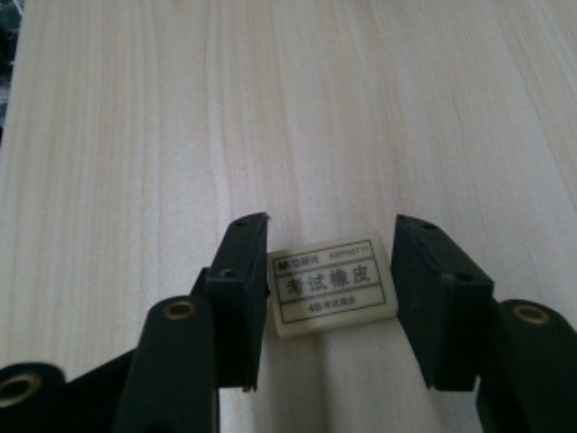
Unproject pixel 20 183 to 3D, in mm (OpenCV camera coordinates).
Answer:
(-96, -12, 140)

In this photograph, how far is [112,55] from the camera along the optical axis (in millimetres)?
157

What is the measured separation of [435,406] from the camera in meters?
0.104

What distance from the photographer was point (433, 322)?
0.071 m

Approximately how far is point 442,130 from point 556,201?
41mm

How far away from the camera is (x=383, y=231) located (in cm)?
12.1

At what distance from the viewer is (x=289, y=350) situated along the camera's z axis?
0.112 metres

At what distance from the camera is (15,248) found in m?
0.132

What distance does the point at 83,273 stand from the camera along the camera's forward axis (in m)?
0.126

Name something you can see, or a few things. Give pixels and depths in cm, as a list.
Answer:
- cream eraser [332,287]: 8.8 cm

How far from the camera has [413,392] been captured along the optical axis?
0.346 feet

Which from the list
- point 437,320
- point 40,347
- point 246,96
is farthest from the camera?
point 246,96

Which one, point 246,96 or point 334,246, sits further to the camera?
point 246,96

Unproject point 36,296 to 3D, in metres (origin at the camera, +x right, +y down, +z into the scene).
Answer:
(-0.080, 0.026, 0.125)

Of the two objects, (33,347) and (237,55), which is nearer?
(33,347)

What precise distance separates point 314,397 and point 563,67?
13.8cm

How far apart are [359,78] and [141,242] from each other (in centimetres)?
9.5

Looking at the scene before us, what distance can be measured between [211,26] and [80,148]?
0.070 metres
